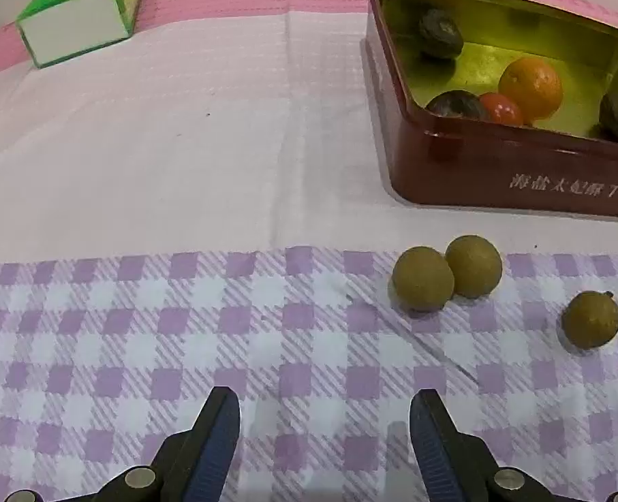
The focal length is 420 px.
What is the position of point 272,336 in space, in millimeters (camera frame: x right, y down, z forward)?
(-14, 33, 160)

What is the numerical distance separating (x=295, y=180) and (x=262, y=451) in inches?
5.02

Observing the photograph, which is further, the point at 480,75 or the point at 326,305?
the point at 480,75

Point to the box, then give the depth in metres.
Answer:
[81,8], 0.275 metres

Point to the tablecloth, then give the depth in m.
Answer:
(48, 372), 0.151 m

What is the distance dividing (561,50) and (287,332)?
325 mm

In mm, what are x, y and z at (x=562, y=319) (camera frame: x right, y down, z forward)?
(109, 27, 155)

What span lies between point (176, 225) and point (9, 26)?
20.03 inches

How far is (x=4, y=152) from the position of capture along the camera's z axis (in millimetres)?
238

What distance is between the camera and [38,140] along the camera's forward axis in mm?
240

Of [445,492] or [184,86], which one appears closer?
[445,492]

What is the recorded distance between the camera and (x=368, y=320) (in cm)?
16.3

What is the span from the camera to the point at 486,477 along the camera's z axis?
72 mm

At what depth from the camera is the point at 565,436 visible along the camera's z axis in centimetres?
13.1

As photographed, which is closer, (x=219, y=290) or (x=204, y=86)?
(x=219, y=290)

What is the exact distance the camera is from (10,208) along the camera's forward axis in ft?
0.676

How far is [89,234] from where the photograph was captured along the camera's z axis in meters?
0.191

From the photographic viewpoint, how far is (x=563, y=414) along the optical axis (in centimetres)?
13.6

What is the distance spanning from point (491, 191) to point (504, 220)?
0.017 m
